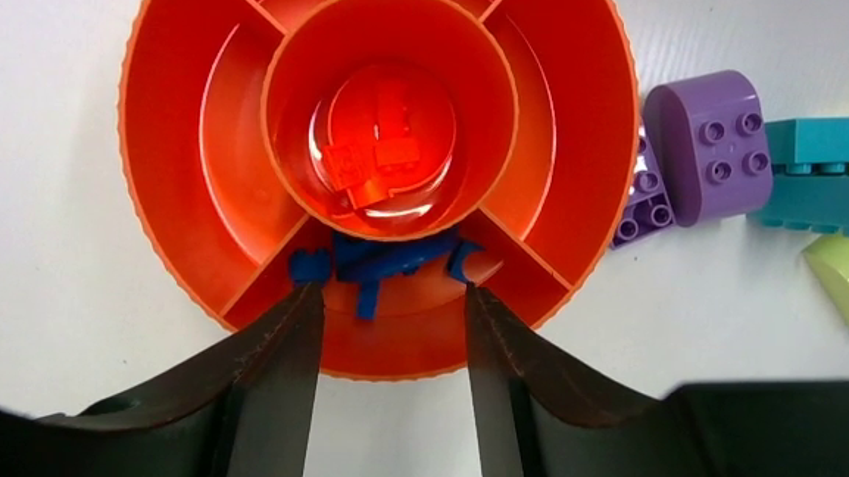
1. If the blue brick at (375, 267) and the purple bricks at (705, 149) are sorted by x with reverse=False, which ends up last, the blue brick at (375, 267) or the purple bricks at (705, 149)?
the purple bricks
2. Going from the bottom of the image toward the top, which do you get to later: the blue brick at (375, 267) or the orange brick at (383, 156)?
the orange brick
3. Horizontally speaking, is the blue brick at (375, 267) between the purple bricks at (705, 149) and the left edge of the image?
yes
